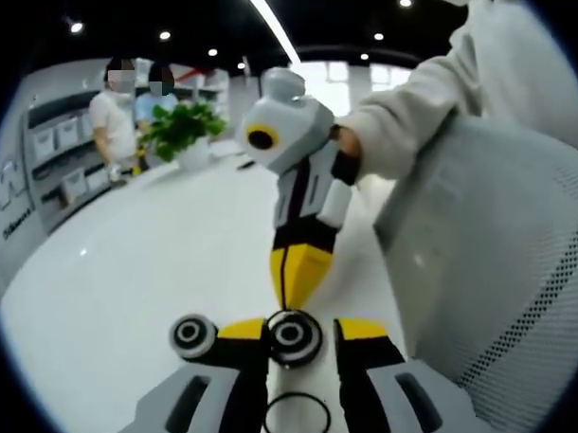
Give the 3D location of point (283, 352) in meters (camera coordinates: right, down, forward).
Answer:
(-0.005, 0.091, 0.113)

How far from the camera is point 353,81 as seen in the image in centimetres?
396.3

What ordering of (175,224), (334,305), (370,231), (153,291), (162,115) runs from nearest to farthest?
1. (334,305)
2. (153,291)
3. (370,231)
4. (175,224)
5. (162,115)

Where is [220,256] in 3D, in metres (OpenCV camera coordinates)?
(-0.088, 0.050, 0.244)

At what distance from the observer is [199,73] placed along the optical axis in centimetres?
294.9

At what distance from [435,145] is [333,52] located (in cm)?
531.1

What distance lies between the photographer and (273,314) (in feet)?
0.533

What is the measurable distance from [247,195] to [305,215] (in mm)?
297

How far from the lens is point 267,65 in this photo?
4030 millimetres

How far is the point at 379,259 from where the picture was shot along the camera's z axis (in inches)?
8.43

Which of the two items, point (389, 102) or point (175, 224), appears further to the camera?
point (175, 224)

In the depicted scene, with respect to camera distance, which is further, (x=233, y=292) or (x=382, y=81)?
(x=382, y=81)

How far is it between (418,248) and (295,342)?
17.6 cm

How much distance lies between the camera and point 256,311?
6.61 inches

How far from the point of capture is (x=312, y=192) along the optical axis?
0.149 meters

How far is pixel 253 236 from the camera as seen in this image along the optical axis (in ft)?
0.915

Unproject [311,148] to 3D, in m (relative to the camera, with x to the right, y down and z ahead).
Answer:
(0.018, -0.058, 0.163)

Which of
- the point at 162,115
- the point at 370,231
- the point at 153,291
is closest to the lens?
the point at 153,291

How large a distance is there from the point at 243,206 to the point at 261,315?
0.813 ft

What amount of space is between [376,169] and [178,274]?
26.5 cm

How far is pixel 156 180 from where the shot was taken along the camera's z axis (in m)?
0.710
